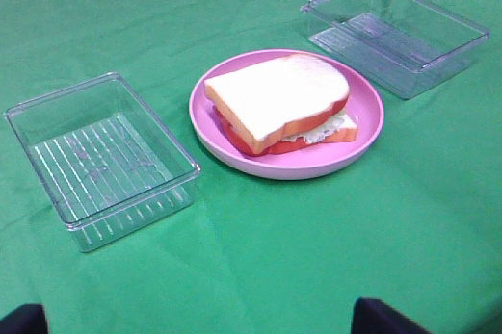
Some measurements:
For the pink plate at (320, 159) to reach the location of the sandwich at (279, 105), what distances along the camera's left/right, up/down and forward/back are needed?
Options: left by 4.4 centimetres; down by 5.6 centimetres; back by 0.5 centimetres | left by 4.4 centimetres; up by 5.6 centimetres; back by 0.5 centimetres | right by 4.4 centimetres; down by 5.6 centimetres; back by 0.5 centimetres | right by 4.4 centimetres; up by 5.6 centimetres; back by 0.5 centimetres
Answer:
left by 4.4 centimetres; up by 5.6 centimetres; back by 0.5 centimetres
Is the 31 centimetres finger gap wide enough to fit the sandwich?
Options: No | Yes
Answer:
Yes
